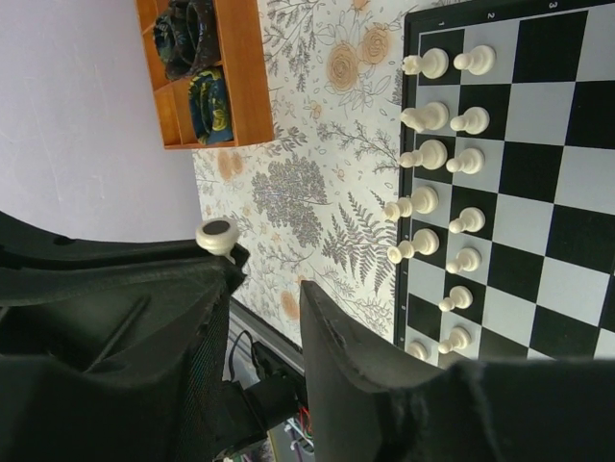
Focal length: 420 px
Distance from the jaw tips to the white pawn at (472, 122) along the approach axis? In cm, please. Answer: Roughly 12.5 centimetres ahead of the tips.
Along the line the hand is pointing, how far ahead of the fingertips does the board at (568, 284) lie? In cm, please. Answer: 4.5 centimetres from the fingertips.
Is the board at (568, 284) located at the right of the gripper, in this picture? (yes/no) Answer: Yes
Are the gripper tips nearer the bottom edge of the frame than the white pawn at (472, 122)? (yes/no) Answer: Yes.
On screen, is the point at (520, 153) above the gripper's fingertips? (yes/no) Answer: Yes.
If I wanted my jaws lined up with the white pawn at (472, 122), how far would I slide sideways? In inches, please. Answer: Probably 4.7 inches to the right.
